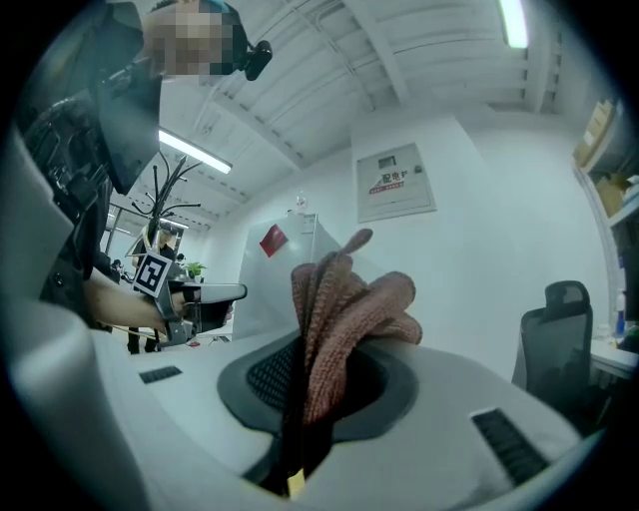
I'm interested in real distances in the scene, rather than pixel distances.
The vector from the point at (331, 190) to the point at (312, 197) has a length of 260 mm.
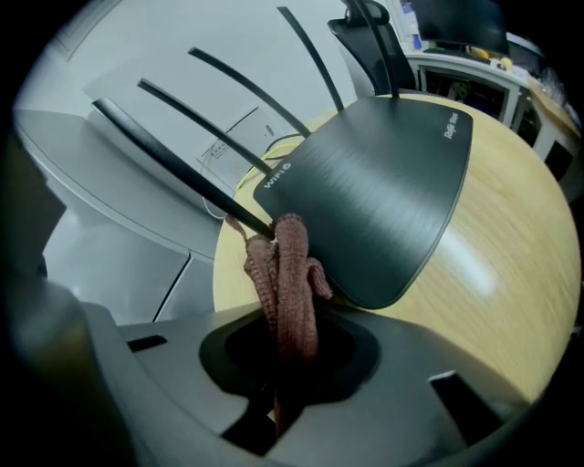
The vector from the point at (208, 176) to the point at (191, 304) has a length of 502 mm.
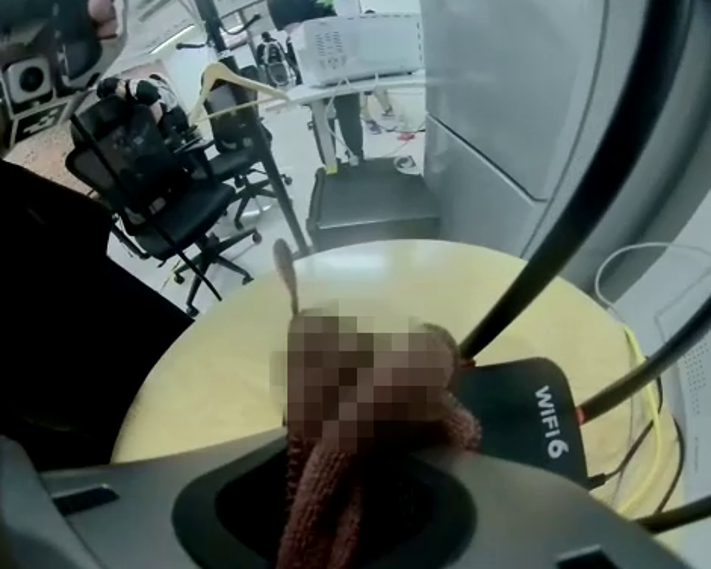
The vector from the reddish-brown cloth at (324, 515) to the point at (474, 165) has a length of 615 mm.
